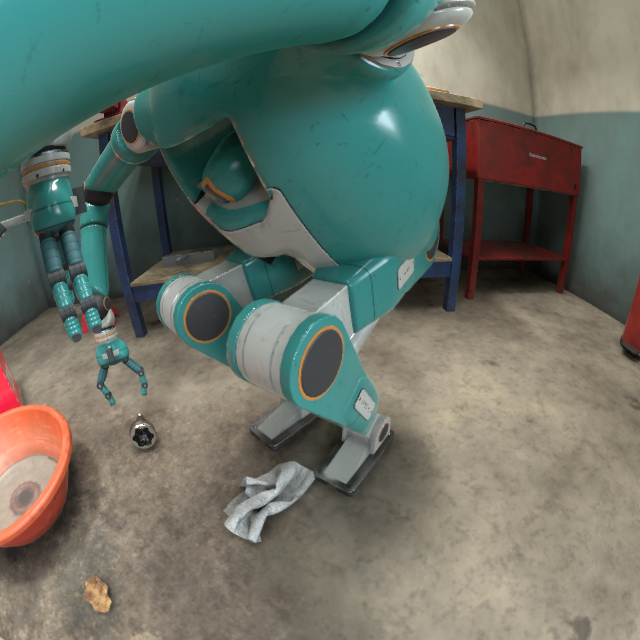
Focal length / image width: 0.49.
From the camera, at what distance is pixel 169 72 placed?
0.245ft

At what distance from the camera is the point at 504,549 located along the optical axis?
383 mm

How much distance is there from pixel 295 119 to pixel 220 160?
0.12 m

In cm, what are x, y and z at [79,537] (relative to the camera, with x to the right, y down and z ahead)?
(-49.7, 44.9, 39.2)

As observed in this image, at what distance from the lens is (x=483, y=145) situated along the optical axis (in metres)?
1.07

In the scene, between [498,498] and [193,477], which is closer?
[498,498]

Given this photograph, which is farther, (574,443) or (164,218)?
(164,218)

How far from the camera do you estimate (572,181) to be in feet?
3.79

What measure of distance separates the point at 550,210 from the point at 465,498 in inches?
74.52

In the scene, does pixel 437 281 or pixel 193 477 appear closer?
pixel 193 477

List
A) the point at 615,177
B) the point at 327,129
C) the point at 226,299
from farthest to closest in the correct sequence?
the point at 615,177 > the point at 226,299 > the point at 327,129

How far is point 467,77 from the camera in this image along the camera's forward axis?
131.1 centimetres

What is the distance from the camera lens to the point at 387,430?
62.4 cm

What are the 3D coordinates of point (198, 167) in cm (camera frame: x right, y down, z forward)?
(-17.2, -21.6, 38.2)

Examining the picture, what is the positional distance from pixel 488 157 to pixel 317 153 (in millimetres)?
1247

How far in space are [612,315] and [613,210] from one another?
558 millimetres

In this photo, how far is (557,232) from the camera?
4.943 feet

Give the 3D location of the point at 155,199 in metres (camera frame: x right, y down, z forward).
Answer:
(-0.866, -0.634, 1.398)

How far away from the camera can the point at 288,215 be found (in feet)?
1.05

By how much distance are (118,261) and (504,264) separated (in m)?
2.23

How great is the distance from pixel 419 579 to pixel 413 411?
440mm

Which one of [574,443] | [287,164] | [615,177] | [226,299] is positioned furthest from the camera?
[615,177]

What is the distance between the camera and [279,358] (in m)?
0.29
